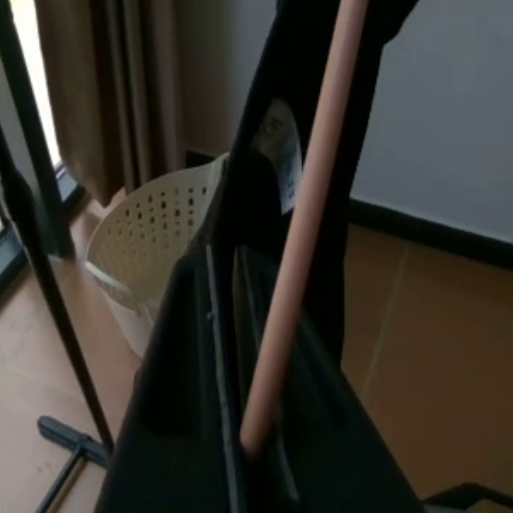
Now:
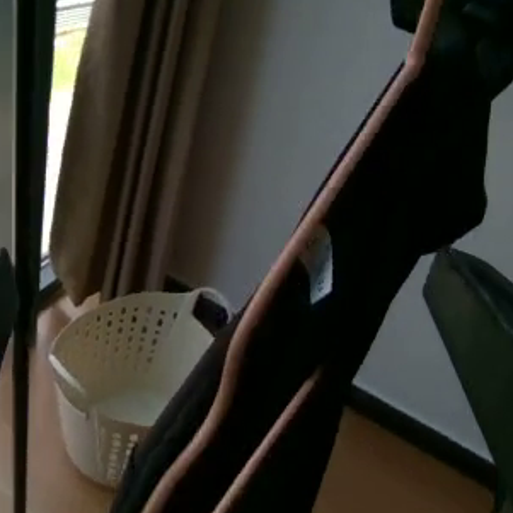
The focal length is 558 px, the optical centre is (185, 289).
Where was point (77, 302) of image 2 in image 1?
[105, 202]
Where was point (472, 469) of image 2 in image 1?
out of view
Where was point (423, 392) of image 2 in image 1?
[485, 205]
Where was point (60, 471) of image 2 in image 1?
[131, 369]
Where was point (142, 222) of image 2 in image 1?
[145, 100]
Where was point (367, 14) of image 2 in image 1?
out of view
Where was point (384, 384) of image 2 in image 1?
[441, 206]
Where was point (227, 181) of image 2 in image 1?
[224, 28]
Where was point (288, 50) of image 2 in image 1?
out of view
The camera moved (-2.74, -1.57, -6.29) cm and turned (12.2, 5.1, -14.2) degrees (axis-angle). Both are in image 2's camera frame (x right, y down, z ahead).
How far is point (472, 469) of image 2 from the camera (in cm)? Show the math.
Same point in image 1: out of view, so can't triangulate
Depth by eye ≈ 158.4 cm
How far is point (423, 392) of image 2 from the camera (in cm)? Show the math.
Same point in image 1: (485, 205)
Lens distortion: small
Without the rotation = (485, 205) rotated by (-12.2, -5.1, 14.2) degrees = (422, 392)
Parallax in x = 422 − 423 = -1 px, too small to triangulate
Depth by eye ≈ 157.5 cm
